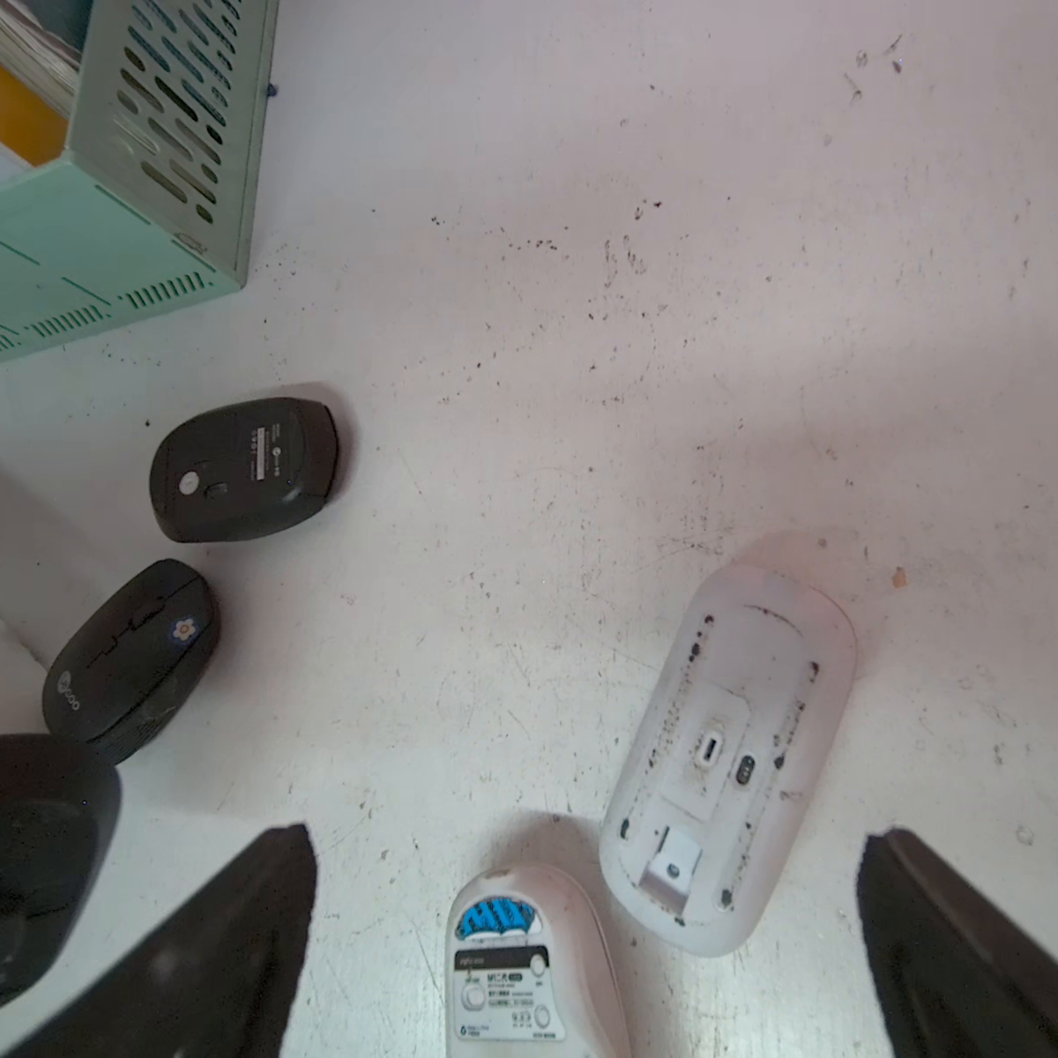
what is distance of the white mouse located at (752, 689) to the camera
18.2 cm
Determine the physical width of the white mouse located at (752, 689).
5.4 cm
